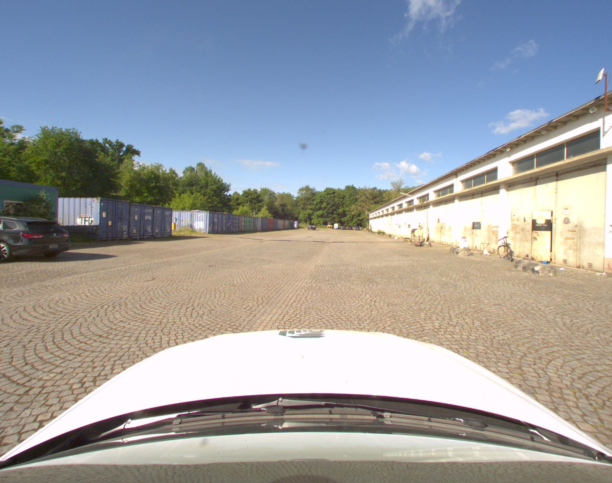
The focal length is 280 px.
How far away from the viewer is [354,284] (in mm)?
7126

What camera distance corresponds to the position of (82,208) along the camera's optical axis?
54.5ft

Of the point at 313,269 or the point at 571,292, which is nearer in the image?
the point at 571,292

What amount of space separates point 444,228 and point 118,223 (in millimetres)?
24808

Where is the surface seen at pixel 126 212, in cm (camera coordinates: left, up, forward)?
(1242, 196, 1867)

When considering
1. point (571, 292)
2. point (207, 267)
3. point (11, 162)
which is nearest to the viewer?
point (571, 292)

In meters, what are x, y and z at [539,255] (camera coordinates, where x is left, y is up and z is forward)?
(-9.47, -0.52, 11.66)

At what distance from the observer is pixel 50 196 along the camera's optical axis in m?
13.8

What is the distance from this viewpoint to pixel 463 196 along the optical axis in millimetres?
19913

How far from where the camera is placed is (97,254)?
11.1 meters

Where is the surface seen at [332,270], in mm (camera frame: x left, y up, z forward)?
(-880, -958, 9619)

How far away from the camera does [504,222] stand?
14.8m

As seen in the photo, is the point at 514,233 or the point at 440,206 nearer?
the point at 514,233

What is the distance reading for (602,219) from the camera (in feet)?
30.9

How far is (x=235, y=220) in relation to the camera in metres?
39.3

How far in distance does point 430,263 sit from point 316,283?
608 cm

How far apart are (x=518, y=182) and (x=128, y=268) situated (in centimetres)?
1713

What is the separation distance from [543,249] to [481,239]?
5952 millimetres

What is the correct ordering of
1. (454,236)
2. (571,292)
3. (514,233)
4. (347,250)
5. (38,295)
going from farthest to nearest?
(454,236), (347,250), (514,233), (571,292), (38,295)

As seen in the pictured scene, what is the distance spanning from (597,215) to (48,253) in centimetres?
1941

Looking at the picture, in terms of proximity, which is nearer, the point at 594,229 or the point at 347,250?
the point at 594,229

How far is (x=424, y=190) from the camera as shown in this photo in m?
29.2

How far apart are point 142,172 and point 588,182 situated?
186ft
